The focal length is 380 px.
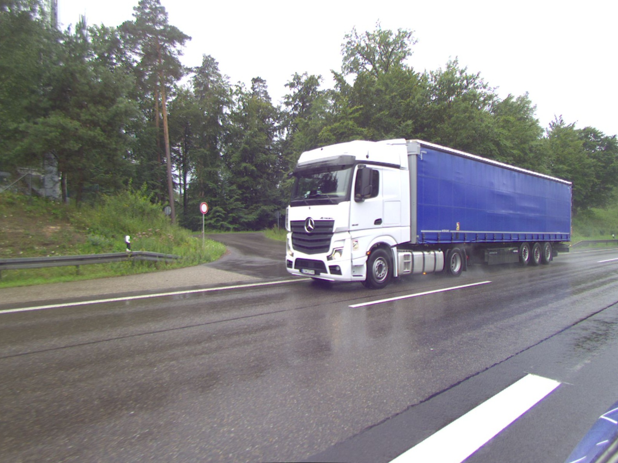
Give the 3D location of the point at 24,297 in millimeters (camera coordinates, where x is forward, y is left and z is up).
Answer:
(8441, 6298, -1405)

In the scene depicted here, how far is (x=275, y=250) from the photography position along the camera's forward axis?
2245 centimetres

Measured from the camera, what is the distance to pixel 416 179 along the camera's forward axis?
10979 millimetres

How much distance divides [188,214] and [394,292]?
51.2 m

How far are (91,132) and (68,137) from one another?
0.79 m

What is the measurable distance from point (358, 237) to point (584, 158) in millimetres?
52922

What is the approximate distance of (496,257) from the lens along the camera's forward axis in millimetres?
12622

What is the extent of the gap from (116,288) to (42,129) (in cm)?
721

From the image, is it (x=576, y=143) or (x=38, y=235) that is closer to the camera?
(x=38, y=235)

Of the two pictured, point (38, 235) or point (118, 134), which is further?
point (118, 134)

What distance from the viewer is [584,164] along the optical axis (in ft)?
161

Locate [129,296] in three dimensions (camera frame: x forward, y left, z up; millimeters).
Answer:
(8478, 3984, -1395)

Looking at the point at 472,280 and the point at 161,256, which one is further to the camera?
the point at 161,256

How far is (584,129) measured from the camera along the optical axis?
59986 mm

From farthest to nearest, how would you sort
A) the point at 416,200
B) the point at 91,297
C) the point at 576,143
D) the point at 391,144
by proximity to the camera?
1. the point at 576,143
2. the point at 416,200
3. the point at 391,144
4. the point at 91,297

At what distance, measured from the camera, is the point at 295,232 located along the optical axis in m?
11.0

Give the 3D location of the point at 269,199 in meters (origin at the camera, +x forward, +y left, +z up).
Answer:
(58.01, 6.04, 4.73)

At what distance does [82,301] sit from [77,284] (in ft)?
11.1

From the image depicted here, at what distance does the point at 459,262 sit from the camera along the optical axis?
1275 cm

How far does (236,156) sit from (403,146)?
48.4 m

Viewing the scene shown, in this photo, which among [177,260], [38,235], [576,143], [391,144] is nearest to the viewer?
[391,144]

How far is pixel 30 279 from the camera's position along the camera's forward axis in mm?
11021

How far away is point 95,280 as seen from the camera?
1201 centimetres
